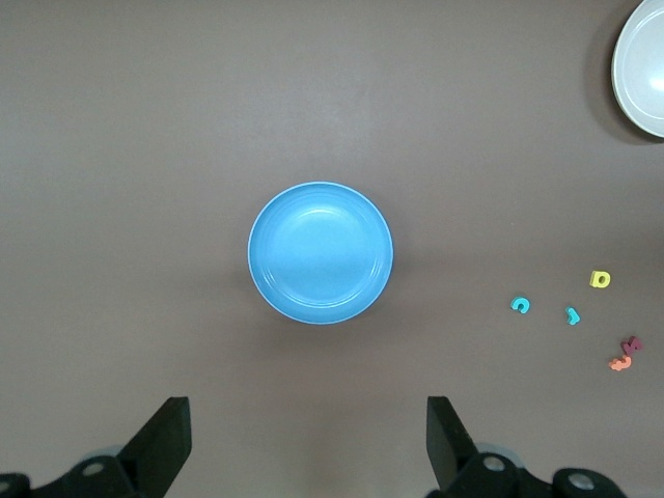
Q1. How far must I push the gripper forward so the fingertips line up with the blue plate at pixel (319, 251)? (Unit: inches)
A1. 15.9 inches

Q2. To line the tool tip up with the blue plate, do you move up or down in the image?
A2. Up

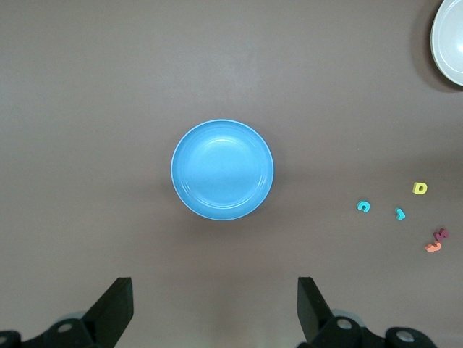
Q3. How far must I push the gripper forward so the fingertips line up with the blue plate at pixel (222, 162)? (Unit: inches)
A3. 15.6 inches

Q4. To line the tool tip up with the blue plate, do you move up or down in the image?
A4. Up

